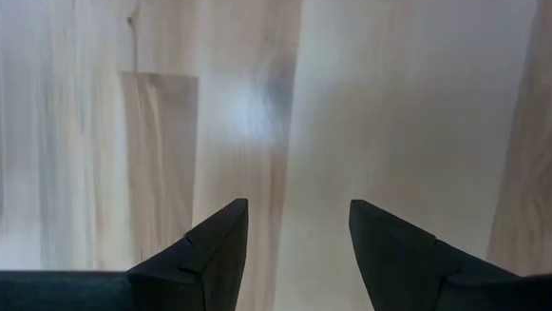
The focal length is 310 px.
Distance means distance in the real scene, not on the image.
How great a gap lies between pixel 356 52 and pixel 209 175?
86 mm

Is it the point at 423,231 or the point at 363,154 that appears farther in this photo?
the point at 363,154

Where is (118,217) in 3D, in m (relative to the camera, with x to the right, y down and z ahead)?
(-0.082, 0.032, 0.156)

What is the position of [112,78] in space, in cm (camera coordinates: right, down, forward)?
(-7.9, -3.7, 14.7)

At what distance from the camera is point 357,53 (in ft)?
0.426

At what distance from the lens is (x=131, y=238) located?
15.7 cm

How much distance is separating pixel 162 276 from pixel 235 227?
29 millimetres

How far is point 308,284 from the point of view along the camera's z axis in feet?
0.479

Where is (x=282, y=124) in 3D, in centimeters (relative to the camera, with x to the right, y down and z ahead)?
(0.3, -1.4, 13.8)

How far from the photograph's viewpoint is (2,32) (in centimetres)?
15.3

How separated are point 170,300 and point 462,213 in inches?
5.10

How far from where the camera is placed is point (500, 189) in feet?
0.422

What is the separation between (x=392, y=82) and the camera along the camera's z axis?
129 mm

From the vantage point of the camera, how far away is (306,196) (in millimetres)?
141

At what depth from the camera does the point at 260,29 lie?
13.5 cm

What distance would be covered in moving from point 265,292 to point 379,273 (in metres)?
0.083

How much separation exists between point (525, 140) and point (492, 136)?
0.012 m

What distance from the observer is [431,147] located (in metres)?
0.130

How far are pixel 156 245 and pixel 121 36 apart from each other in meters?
0.104

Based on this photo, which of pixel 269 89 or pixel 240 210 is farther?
pixel 269 89

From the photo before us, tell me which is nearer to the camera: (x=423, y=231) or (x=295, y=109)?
(x=423, y=231)
